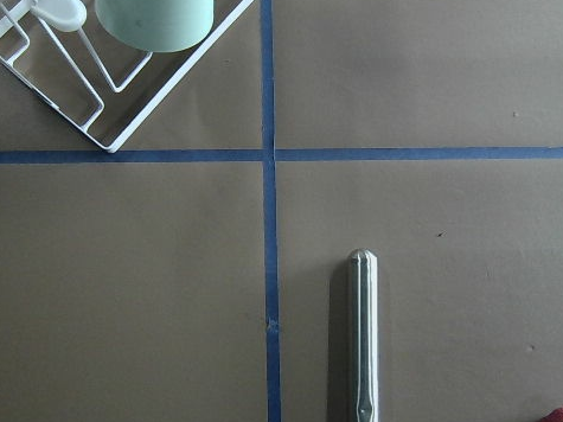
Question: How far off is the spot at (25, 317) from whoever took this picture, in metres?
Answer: 0.414 m

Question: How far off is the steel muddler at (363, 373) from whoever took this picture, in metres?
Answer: 0.405 m

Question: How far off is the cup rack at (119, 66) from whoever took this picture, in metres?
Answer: 0.440 m

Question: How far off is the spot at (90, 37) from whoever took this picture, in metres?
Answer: 0.442 m

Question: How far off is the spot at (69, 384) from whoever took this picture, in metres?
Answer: 0.409 m

